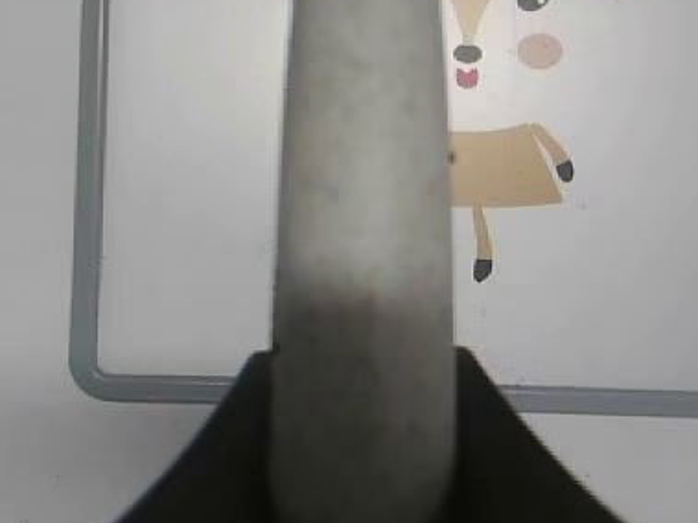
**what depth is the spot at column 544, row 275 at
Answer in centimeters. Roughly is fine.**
Looks like 27 cm.

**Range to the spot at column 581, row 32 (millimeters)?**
Approximately 268 mm.

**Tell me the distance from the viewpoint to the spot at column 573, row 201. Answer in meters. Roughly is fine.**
The spot at column 573, row 201 sits about 0.27 m away.

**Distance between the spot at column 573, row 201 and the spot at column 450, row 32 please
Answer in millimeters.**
63 mm or so.

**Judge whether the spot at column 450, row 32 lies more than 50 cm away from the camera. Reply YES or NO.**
NO

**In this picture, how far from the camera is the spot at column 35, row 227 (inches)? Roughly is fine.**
The spot at column 35, row 227 sits about 11 in away.

